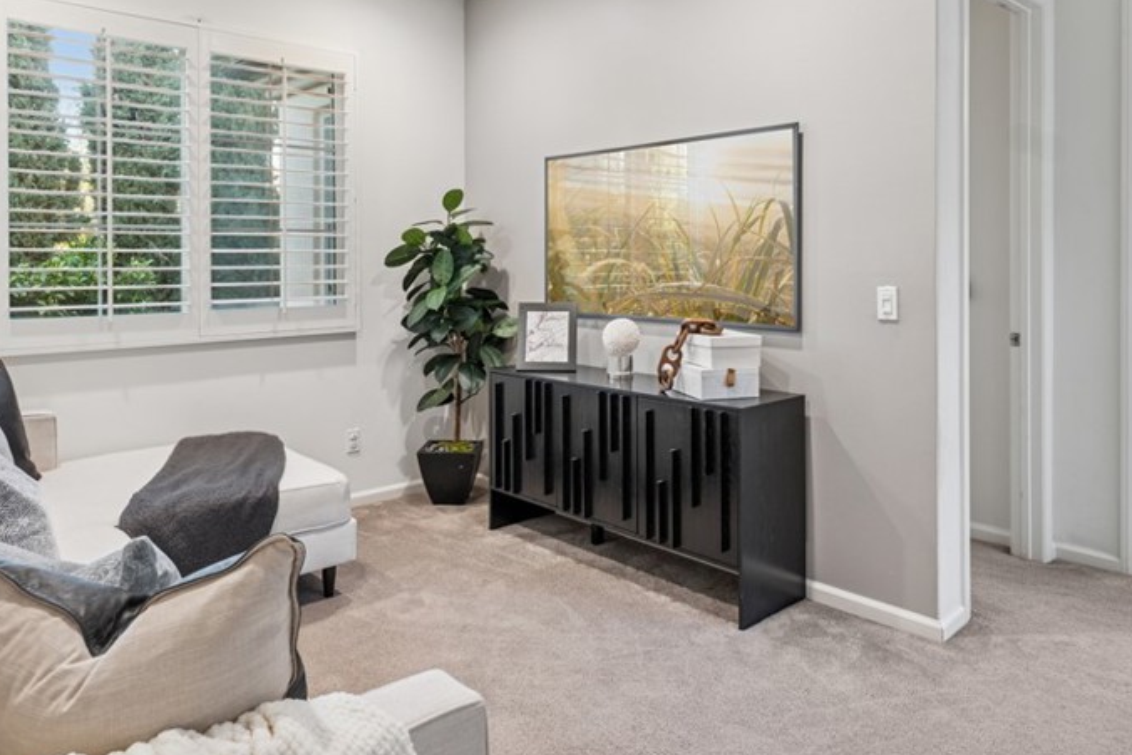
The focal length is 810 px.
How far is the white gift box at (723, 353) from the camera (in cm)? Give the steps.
Opposite edges: (684, 350), (761, 353)
Physical size: about 29.9 cm
Apparent size = sqrt((761 - 684)^2 + (353 - 350)^2) = 77 px
Distance = focal length * physical size / apparent size = 810 * 29.9 / 77 = 314.5 cm
